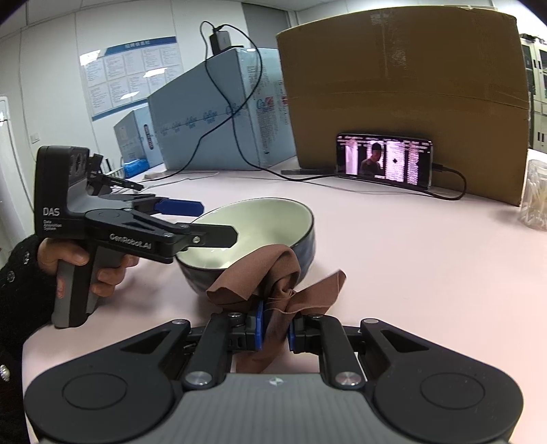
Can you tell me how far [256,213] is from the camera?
0.740ft

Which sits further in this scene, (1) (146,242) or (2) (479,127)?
(2) (479,127)

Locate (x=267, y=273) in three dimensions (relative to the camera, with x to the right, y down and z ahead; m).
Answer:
(-0.003, 0.014, 0.116)

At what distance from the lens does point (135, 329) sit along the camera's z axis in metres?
0.19

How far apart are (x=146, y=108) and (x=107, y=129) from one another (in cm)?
166.1

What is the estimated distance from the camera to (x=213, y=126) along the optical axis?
1.819ft

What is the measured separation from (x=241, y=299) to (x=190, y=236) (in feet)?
0.30

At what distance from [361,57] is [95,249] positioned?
426mm

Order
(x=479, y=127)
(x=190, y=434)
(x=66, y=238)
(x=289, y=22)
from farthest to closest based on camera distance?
1. (x=289, y=22)
2. (x=479, y=127)
3. (x=66, y=238)
4. (x=190, y=434)

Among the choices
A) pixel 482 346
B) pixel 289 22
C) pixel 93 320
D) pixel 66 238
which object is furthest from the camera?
pixel 289 22

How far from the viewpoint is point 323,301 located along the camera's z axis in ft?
0.41

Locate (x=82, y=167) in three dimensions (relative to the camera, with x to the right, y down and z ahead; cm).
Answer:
(-18.0, -7.0, 18.2)

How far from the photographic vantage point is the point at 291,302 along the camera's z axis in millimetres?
118

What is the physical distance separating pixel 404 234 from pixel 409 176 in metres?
0.14

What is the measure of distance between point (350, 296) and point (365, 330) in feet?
0.36

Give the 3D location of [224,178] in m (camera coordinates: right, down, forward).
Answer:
(-0.112, -0.141, 0.551)

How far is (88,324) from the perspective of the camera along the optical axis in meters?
0.20

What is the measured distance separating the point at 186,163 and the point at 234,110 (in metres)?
0.29

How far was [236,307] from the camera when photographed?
0.379ft

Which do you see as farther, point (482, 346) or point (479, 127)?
point (479, 127)

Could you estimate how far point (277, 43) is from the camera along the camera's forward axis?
14.57 inches

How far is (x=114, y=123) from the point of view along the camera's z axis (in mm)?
2005

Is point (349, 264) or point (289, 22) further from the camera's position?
point (289, 22)
